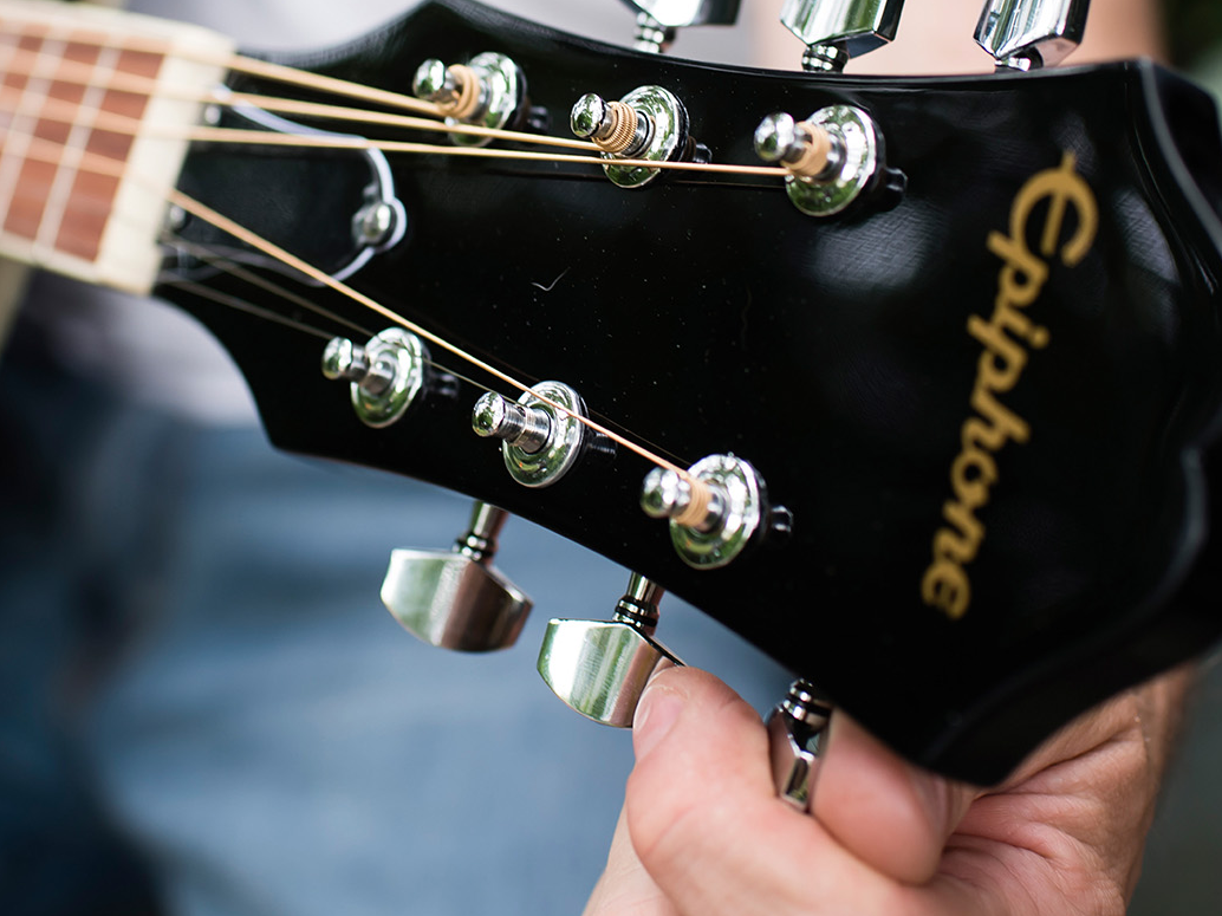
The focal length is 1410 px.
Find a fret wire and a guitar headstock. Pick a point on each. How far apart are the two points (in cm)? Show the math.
Fret wire: pixel (73, 154), depth ≈ 30.5 cm
Guitar headstock: pixel (798, 345), depth ≈ 19.7 cm
Gap across the image ≈ 14.6 cm
Depth gap = 30.5 − 19.7 = 10.8 cm
Total distance = √(gap across the image² + depth gap²) = √(14.6² + 10.8²) = 18.2 cm
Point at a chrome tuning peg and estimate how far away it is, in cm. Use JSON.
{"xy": [606, 656], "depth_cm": 21.0}
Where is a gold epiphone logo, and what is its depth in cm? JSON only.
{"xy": [1003, 369], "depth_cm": 17.4}
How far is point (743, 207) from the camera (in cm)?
20.3
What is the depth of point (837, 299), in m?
0.193
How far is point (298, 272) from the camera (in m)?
0.256
